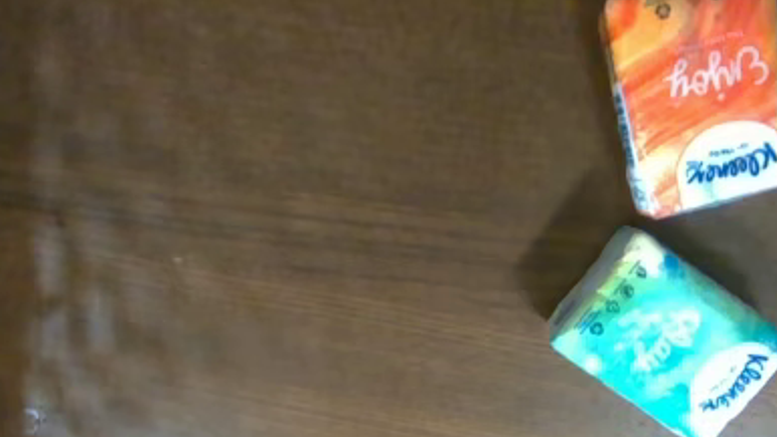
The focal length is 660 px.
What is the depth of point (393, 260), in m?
0.27
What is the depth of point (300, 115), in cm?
25.4
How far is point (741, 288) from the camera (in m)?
0.26
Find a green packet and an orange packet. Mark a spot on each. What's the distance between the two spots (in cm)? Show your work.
Green packet: at (651, 327), depth ≈ 23.5 cm
Orange packet: at (691, 29), depth ≈ 21.1 cm
Difference across the image ≈ 9.8 cm
Depth difference = 23.5 - 21.1 = 2.4 cm
Total distance = √(difference across the image² + depth difference²) = √(9.8² + 2.4²) = 10.1 cm
